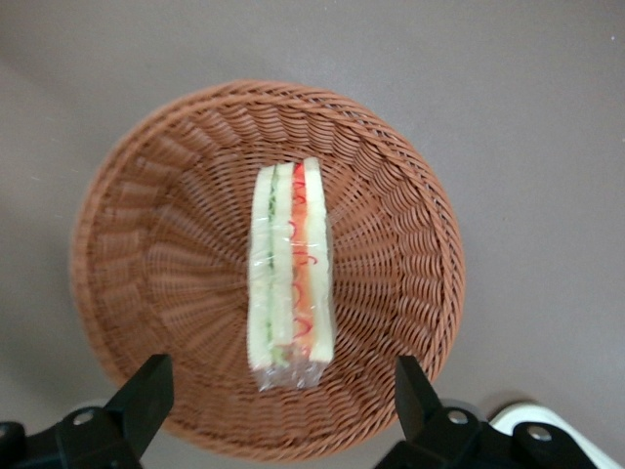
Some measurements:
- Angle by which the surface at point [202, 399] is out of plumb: 40 degrees
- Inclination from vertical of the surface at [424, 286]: 27 degrees
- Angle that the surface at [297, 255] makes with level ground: 34 degrees
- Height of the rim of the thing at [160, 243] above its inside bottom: 0.044 m
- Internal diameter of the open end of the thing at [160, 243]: 0.272 m
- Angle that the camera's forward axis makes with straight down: 9 degrees
